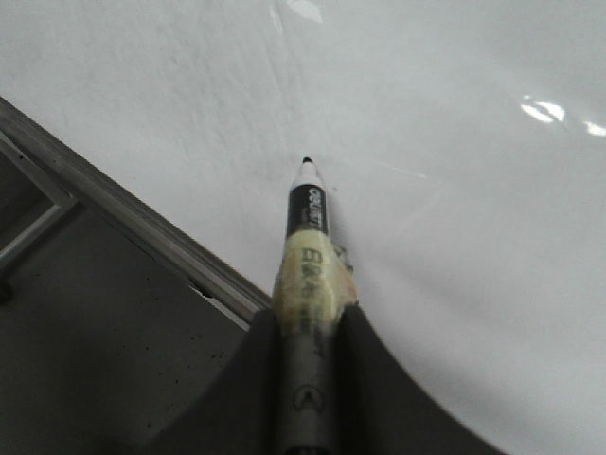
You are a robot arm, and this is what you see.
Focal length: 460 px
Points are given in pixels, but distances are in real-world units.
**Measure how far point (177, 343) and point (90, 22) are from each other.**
Around 0.937m.

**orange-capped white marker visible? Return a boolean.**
False

